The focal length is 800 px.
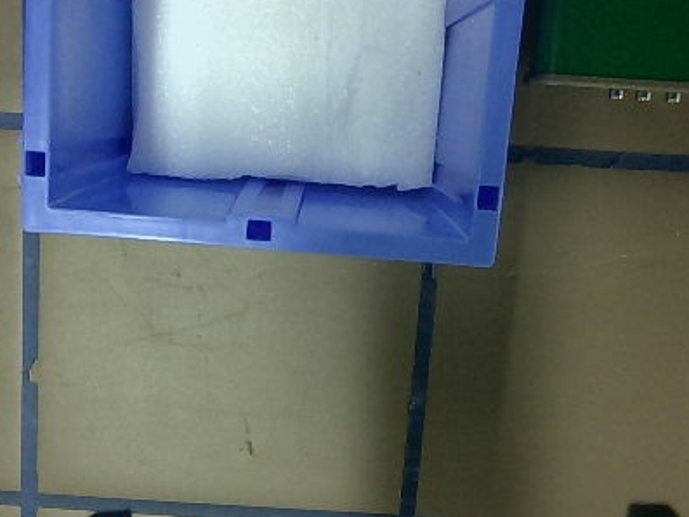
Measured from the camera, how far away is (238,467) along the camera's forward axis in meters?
0.504

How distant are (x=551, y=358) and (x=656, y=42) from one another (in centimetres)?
19.8

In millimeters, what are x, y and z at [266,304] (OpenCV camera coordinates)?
(-47, 28, 485)

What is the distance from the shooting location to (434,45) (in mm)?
428

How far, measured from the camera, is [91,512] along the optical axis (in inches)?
19.92

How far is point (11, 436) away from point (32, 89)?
26.0 centimetres

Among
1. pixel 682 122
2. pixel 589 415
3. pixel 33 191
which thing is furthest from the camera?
pixel 589 415

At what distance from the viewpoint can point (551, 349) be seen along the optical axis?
498 mm

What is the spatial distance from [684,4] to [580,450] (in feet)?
0.889

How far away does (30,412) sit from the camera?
19.36 inches

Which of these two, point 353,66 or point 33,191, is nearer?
point 33,191

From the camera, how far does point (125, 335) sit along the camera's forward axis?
485 mm

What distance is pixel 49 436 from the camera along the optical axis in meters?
0.495

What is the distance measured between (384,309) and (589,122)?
162mm

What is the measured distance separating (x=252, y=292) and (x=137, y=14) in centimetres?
17.1

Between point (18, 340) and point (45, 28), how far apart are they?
23.1 centimetres

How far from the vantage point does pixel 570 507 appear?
1.702 feet

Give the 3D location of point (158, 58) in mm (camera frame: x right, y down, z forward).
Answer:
(-99, -107, 423)

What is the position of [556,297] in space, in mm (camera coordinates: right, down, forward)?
(127, 23, 491)

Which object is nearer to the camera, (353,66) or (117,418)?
(353,66)

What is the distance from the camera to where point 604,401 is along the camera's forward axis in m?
0.506

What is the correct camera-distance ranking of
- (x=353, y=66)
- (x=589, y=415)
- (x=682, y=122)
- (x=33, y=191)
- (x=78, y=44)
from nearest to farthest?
1. (x=33, y=191)
2. (x=78, y=44)
3. (x=353, y=66)
4. (x=682, y=122)
5. (x=589, y=415)
